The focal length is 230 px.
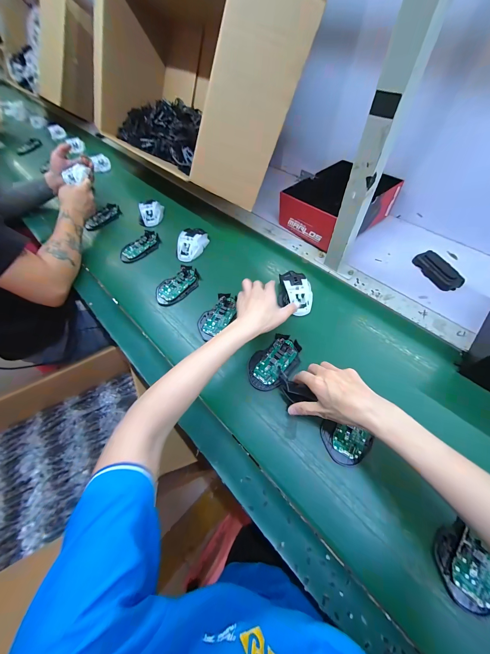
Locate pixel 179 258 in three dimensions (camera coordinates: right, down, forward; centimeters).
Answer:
(-16.9, -17.6, 58.8)

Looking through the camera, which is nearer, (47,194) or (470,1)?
(470,1)

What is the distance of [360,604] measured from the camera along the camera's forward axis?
0.899 ft

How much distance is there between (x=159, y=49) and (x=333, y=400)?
1.200 meters

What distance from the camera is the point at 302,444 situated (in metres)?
0.364

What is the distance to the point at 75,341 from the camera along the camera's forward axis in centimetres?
71.8

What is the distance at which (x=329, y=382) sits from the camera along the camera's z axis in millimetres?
319

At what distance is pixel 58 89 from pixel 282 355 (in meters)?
1.336

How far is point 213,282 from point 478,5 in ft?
2.085

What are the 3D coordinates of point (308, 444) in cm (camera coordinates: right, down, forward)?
(10.1, 18.6, 36.3)

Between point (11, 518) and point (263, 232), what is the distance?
0.994 meters

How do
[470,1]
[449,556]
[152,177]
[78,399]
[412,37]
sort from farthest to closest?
[152,177] > [78,399] > [470,1] > [449,556] > [412,37]

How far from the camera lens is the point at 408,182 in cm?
59.3

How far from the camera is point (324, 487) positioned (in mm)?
336

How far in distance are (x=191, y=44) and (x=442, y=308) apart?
1136 mm

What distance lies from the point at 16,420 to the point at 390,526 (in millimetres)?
965

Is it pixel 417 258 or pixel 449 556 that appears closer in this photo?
pixel 449 556

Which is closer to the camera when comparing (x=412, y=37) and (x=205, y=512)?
(x=412, y=37)

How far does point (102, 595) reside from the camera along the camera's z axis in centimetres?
15.5

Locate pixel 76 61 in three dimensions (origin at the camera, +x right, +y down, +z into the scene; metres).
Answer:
(-0.692, -1.087, 0.935)

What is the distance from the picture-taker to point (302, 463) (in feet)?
1.159

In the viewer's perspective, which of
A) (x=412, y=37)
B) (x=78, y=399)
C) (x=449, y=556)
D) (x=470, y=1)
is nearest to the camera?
(x=412, y=37)

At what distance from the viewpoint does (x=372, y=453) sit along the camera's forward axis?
34.3 centimetres
